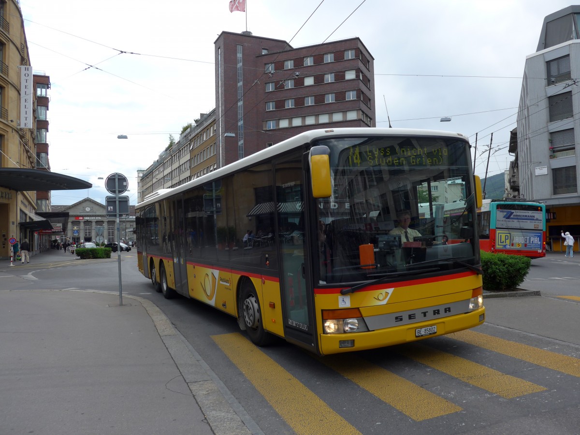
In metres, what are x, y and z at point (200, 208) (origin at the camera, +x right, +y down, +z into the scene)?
(-1.69, -0.18, 9.52)

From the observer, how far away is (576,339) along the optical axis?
6918 millimetres

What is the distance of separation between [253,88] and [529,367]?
5806cm

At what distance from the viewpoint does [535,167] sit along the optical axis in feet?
136

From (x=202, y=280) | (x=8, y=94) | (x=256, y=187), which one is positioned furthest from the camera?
(x=8, y=94)

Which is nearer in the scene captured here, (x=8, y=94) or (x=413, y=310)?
(x=413, y=310)

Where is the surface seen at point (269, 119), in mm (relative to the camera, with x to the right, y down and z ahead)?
(-2359, -11570, 59031)

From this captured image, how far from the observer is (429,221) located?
5.78 meters

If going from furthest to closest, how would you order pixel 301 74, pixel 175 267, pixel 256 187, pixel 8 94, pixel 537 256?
pixel 301 74
pixel 8 94
pixel 537 256
pixel 175 267
pixel 256 187

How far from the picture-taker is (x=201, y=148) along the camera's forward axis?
7531 centimetres

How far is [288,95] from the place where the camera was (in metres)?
58.1

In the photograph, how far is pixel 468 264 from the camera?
19.7 ft

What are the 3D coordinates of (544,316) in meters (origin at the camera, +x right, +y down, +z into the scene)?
(4.31, 1.67, 8.49)

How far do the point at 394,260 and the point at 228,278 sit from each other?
3.35 m

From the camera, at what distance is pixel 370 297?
5.36 metres

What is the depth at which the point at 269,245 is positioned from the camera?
6508 mm

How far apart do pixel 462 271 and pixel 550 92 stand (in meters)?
40.2

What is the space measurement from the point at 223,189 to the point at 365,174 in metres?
3.32

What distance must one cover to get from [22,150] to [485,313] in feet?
134

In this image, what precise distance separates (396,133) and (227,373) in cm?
347

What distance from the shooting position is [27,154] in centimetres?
4384

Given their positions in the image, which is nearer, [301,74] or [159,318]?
[159,318]
